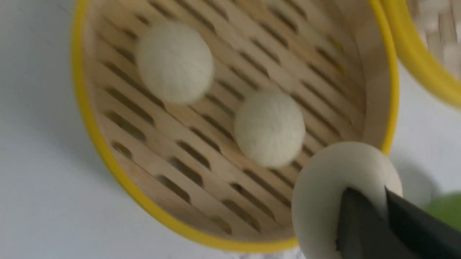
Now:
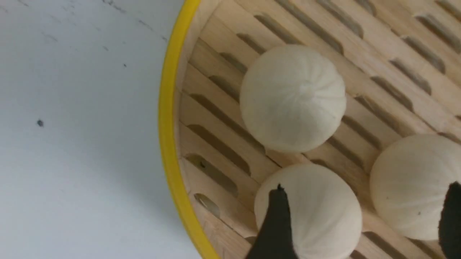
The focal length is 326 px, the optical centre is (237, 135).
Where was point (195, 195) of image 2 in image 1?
[112, 144]
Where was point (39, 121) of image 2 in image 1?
out of view
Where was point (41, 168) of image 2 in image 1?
out of view
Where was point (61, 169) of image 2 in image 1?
out of view
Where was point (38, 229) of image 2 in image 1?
out of view
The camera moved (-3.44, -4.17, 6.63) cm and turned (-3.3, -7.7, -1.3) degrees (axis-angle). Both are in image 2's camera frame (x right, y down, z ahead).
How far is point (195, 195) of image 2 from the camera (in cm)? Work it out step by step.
Match in image 1: (112, 144)
Lens distortion: small
Corrected for the turn = (112, 144) rotated by (3.3, 7.7, 1.3) degrees = (160, 123)
Parallax in y = 123 - 195 = -72 px
Pixels from centre = 123 - 135 = -12 px
Depth = (focal length · move down - pixels from centre · move ahead) / parallax = (326 · (-4.17) - (-12) · 6.63) / (-72) = (-1359.42 - (-79.56)) / (-72) = -1279.86 / (-72) = 17.8 cm
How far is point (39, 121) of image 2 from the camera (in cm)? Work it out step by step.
Match in image 1: out of view, so can't triangulate
Estimated depth ≈ 21.6 cm
